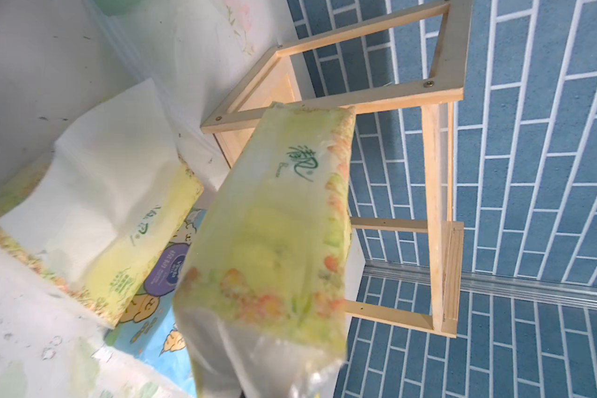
Based on the photo, the length of the white tissue sheet at (114, 164) is estimated at eleven centimetres.
The real width of the white tissue sheet at (114, 164) is roughly seven centimetres.
